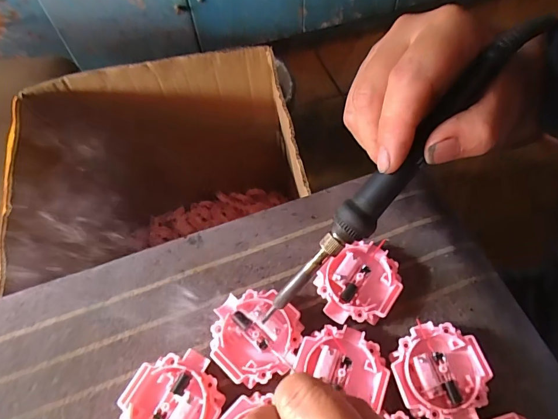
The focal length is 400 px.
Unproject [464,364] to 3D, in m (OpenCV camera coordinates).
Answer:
(0.110, 0.091, 0.228)

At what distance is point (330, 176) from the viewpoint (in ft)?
3.61

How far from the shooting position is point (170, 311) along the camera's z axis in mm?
264

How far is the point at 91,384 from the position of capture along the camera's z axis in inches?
9.70

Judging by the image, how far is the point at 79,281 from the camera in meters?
0.28

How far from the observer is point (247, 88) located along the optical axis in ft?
2.28

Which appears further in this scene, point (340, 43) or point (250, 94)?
point (340, 43)

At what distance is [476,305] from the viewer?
0.25 m

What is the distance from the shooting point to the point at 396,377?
222mm

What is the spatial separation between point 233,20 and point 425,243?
3.537 feet

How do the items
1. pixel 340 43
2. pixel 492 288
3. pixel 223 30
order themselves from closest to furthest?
pixel 492 288 < pixel 223 30 < pixel 340 43

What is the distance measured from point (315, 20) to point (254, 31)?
198 millimetres

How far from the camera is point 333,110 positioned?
1.19 m

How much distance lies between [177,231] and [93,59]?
21.27 inches

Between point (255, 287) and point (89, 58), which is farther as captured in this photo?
point (89, 58)

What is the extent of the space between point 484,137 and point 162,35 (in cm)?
108.6

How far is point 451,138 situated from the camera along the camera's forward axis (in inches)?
7.03

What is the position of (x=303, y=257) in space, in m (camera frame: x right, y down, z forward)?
(0.017, 0.033, 0.273)

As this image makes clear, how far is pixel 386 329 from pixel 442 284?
0.160 feet

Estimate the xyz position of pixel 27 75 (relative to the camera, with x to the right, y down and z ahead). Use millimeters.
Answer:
(-556, -298, 925)

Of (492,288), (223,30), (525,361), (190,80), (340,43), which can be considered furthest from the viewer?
(340,43)

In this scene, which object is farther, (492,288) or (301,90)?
(301,90)

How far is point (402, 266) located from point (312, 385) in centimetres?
13.7
